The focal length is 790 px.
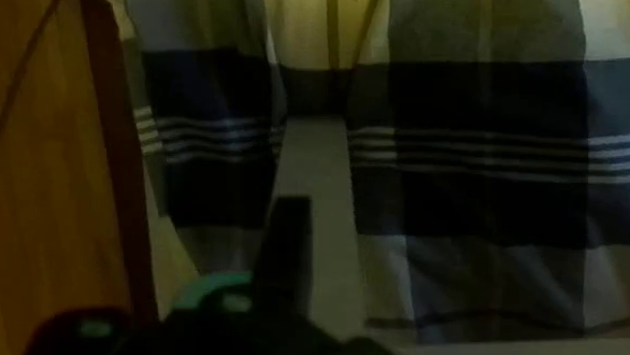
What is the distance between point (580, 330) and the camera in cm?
65.1

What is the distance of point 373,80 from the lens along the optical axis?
0.616 meters

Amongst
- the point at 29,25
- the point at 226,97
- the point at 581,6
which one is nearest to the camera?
the point at 581,6

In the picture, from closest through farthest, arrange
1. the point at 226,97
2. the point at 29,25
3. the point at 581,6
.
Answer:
the point at 581,6 < the point at 226,97 < the point at 29,25

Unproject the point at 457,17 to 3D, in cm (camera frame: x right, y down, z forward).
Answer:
(10.8, -12.1, 58.5)

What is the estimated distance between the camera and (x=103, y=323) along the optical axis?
110mm

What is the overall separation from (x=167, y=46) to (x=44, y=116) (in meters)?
0.671

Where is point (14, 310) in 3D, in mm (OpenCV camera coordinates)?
(-492, 217, 1342)

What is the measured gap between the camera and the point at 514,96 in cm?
59.3

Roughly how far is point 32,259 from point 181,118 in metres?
0.771

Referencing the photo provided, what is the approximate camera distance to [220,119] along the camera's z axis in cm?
64.4

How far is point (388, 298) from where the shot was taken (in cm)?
65.9

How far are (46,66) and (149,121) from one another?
0.625 metres

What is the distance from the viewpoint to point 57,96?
121.9 cm

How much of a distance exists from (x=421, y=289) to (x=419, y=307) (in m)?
0.015

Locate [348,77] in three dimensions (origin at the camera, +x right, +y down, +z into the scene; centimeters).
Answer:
(2.7, -8.0, 62.7)

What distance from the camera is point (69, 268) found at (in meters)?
1.316

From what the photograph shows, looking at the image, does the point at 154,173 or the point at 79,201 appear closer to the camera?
the point at 154,173

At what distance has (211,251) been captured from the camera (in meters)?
0.683

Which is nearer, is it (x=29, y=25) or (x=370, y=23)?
(x=370, y=23)

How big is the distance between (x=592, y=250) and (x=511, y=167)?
0.319 ft

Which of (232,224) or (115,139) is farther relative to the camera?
(115,139)

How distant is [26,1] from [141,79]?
0.621 meters
